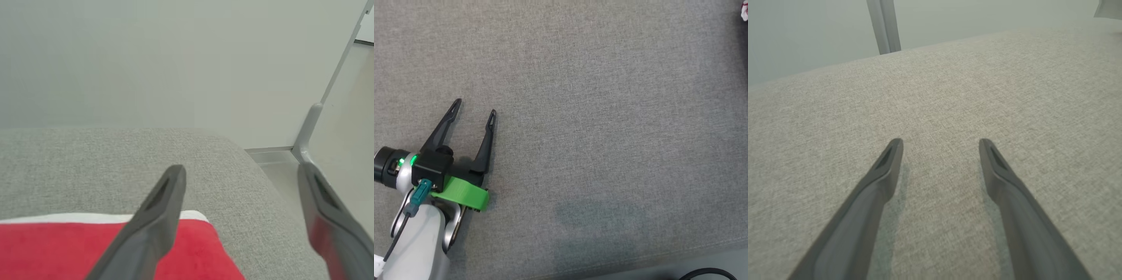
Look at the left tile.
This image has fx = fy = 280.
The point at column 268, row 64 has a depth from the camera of 67 cm.
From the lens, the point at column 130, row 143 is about 30 cm away.
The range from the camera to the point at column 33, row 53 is 54 cm.
